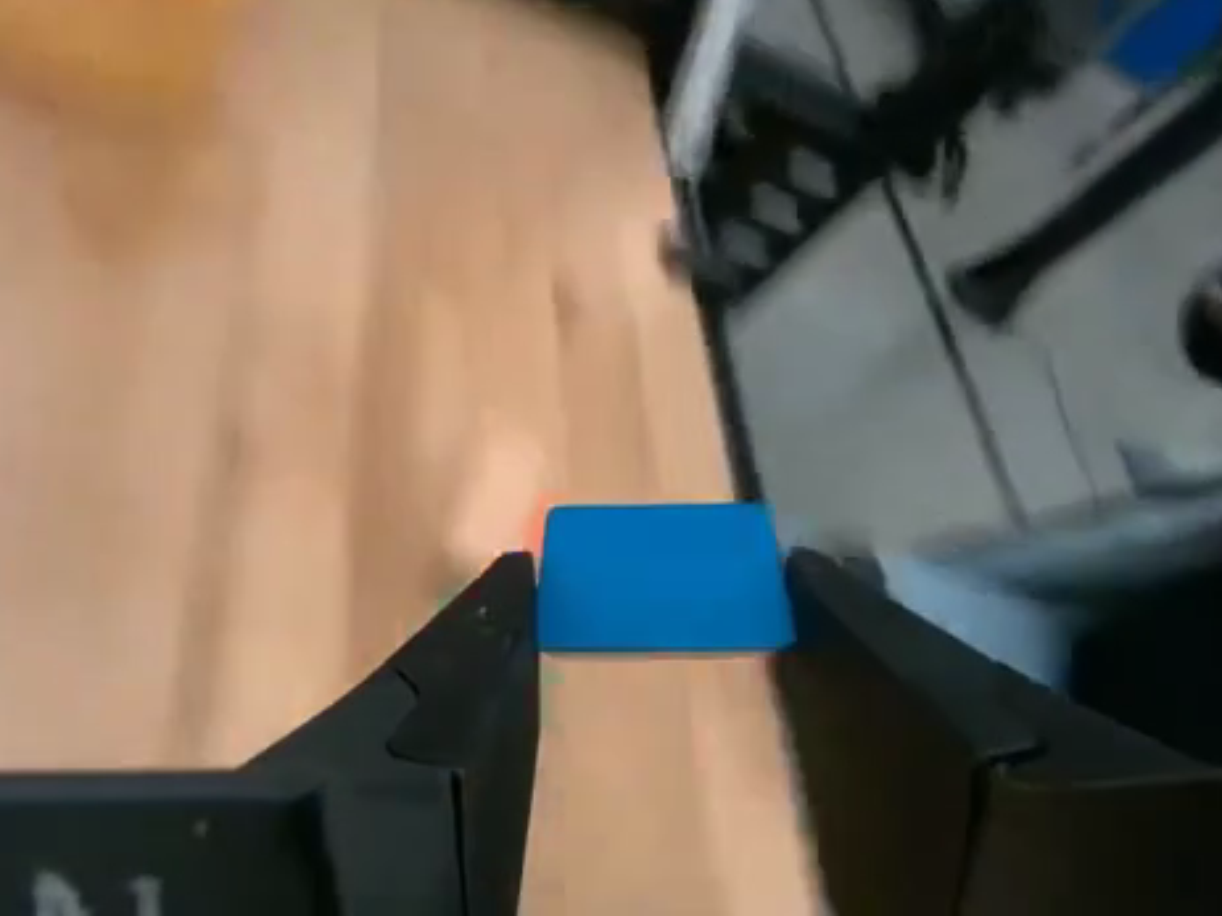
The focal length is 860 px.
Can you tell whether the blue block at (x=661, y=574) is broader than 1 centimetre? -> Yes
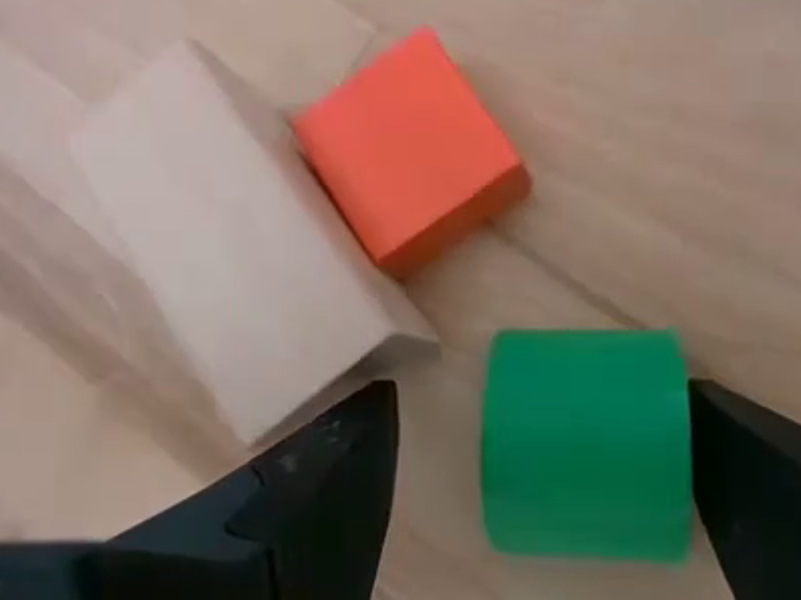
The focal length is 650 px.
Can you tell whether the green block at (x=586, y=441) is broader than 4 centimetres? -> No
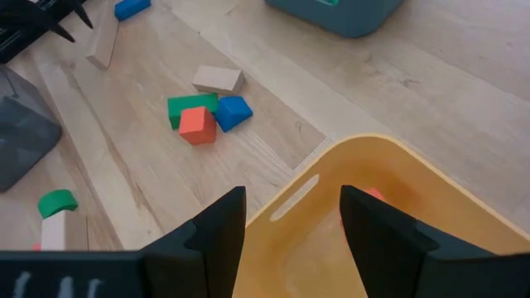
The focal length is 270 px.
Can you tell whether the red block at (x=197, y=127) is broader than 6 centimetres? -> No
